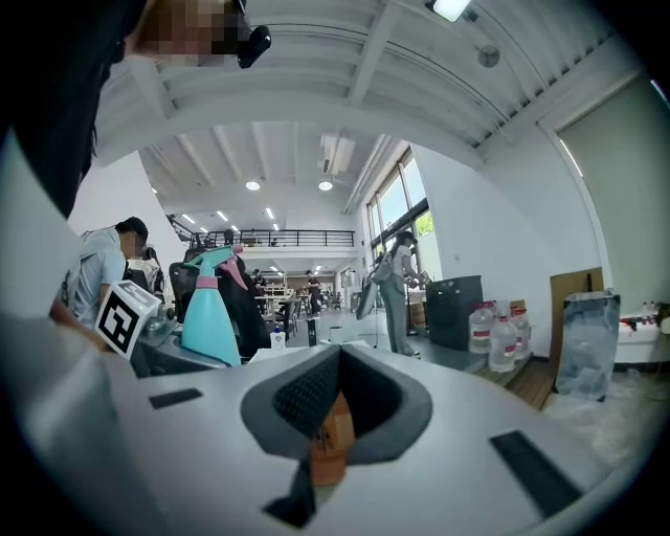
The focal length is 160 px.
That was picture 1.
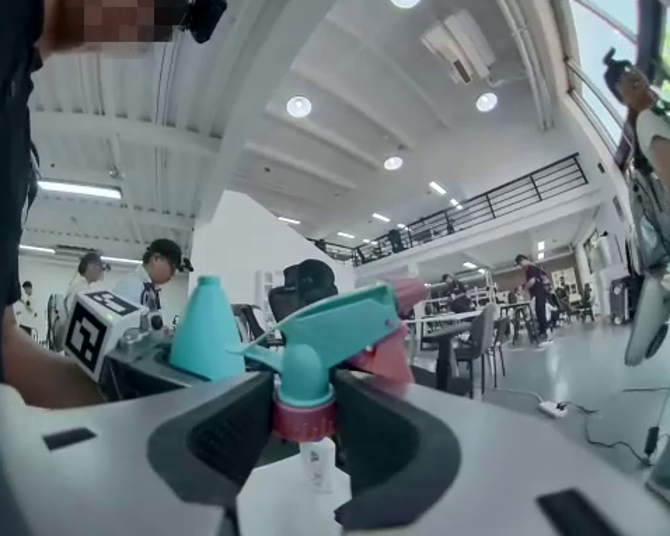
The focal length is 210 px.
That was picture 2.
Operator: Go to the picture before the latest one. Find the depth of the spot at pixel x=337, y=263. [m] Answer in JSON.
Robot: {"value_m": 7.14}
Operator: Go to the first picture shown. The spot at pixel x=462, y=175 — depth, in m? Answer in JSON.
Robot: {"value_m": 1.95}
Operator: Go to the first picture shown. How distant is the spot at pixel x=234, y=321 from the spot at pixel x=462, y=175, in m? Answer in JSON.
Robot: {"value_m": 3.50}
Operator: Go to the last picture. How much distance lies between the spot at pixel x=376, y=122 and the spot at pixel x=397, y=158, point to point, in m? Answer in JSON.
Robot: {"value_m": 1.15}
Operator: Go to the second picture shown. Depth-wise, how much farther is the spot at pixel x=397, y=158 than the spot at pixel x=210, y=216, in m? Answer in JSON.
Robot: {"value_m": 2.71}
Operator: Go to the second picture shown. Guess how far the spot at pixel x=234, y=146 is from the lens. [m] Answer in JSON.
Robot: {"value_m": 1.65}
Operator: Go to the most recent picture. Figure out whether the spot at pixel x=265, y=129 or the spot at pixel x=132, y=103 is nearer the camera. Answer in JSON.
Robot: {"value": "spot at pixel x=132, y=103"}
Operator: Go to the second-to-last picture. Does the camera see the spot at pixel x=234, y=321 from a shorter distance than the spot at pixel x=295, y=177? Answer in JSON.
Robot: {"value": true}
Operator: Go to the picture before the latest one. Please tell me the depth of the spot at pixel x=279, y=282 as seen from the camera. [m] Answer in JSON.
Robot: {"value_m": 6.92}
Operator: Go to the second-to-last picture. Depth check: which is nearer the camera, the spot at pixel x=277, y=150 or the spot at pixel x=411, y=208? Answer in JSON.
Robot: {"value": "spot at pixel x=411, y=208"}
